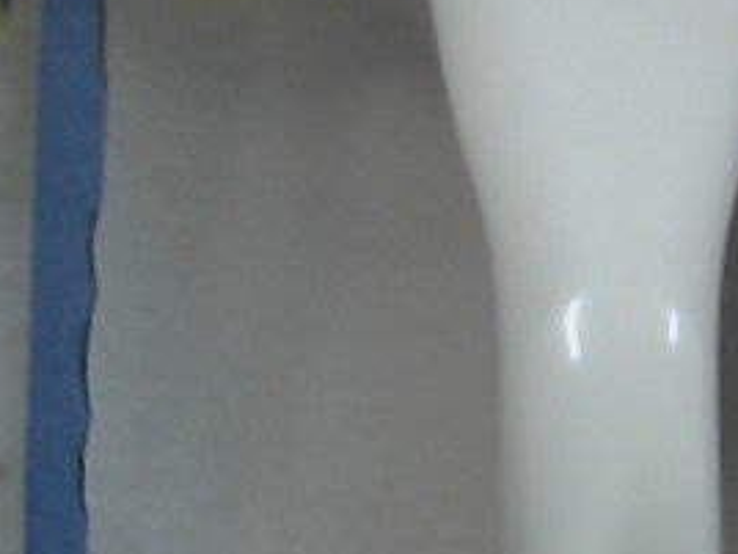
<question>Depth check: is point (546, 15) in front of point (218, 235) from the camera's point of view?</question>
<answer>Yes</answer>
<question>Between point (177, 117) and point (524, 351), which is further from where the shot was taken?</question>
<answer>point (177, 117)</answer>
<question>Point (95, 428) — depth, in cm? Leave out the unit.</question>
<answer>20.4</answer>
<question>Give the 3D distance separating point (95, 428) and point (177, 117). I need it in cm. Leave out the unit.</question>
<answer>5.0</answer>
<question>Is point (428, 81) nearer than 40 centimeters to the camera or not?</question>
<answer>Yes</answer>
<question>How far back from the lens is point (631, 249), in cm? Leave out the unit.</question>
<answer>13.2</answer>
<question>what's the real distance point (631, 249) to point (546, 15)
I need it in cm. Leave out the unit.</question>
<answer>2.6</answer>
